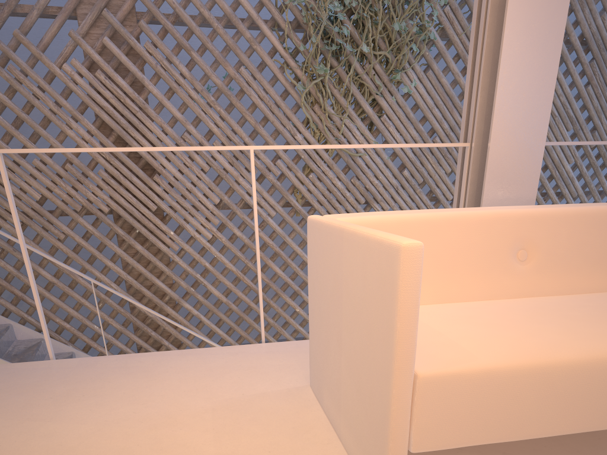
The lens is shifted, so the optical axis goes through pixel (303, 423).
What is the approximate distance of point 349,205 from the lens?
2.68 m

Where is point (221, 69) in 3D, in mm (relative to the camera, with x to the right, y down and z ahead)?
(-577, -2509, 3456)

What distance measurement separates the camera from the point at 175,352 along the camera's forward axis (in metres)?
1.32

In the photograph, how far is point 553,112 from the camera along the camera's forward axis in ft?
9.21

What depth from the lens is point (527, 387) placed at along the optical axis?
1.98 ft

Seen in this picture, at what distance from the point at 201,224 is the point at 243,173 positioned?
33 centimetres

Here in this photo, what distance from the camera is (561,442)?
826 millimetres

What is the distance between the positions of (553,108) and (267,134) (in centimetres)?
169

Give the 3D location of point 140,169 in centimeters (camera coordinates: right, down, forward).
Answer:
(-78, -121, 232)

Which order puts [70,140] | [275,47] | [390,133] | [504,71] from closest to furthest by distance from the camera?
[504,71] < [275,47] < [390,133] < [70,140]

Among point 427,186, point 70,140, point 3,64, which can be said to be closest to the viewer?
point 3,64

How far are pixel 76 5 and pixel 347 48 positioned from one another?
1.19 meters

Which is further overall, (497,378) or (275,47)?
(275,47)

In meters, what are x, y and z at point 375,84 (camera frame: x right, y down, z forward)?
(0.37, -1.72, 2.48)

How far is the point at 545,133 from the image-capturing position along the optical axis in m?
1.19

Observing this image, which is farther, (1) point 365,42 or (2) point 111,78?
(1) point 365,42

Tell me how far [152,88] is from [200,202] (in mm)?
507

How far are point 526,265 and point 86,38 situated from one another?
230 cm

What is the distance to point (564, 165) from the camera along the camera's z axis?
2.97 m

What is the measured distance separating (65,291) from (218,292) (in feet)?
2.50

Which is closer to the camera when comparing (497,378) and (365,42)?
(497,378)

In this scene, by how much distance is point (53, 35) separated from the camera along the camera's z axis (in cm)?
207

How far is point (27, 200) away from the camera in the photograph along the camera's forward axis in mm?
2235
